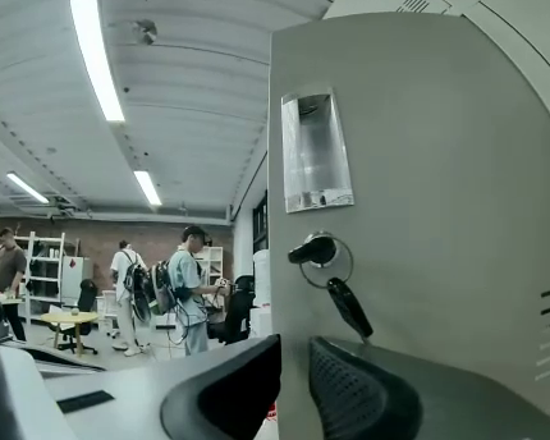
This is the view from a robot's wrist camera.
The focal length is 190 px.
Depth of pixel column 241, row 315 from the viewer? Don't use digits.
Two hundred nineteen centimetres.
I'm checking: pixel column 178, row 146 further than 500 centimetres from the camera? True or false?
False.
I need the actual distance from pixel column 188, row 275 to pixel column 178, row 146, not the on-screen one. Don't use digits.
One hundred ninety-three centimetres.
Order pixel column 253, row 187 and pixel column 202, row 105 by distance to the camera: which is closest?
Pixel column 202, row 105.
Say whether pixel column 223, row 325 is located less than 400 centimetres from the camera that shot this. True or false?
True.
Which object lies further away from the lens, pixel column 260, row 221 or pixel column 188, row 275?
Pixel column 260, row 221.
